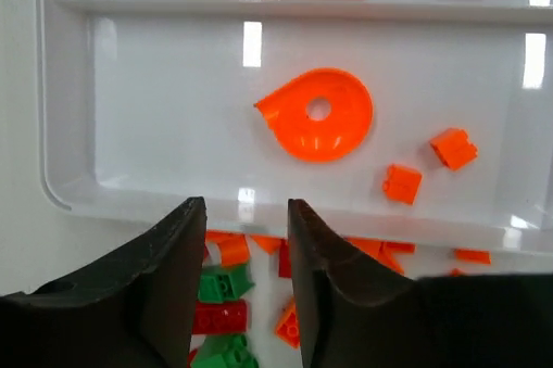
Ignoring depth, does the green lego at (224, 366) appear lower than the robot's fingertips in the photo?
Yes.

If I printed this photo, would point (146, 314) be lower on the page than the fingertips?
Yes.

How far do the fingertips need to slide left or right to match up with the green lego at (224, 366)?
Just about 13 millimetres left.

